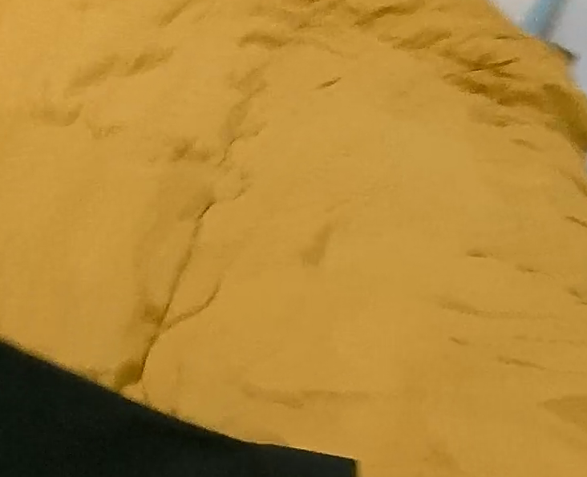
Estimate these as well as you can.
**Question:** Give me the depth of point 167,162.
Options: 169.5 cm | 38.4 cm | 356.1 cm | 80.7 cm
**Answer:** 38.4 cm

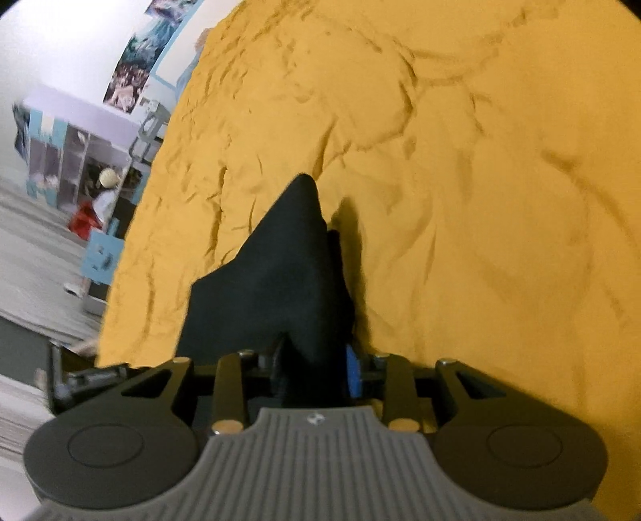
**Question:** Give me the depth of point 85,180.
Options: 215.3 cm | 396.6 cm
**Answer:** 215.3 cm

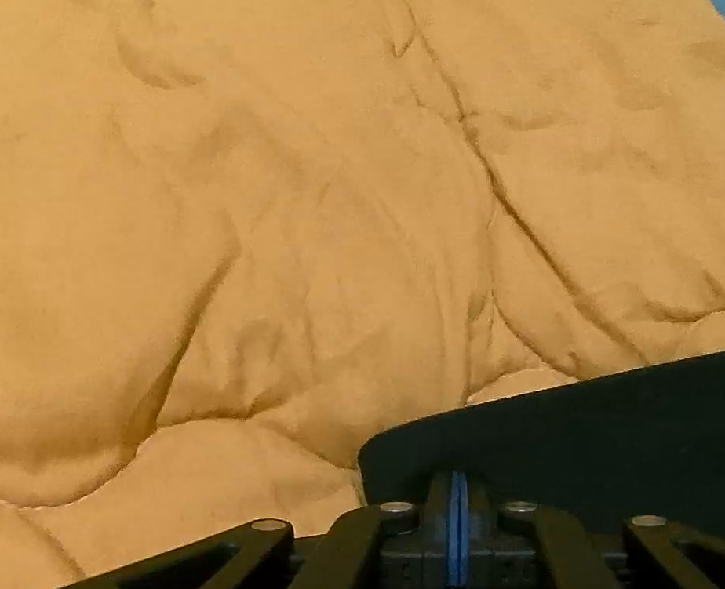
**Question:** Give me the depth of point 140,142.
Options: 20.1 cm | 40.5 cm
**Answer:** 20.1 cm

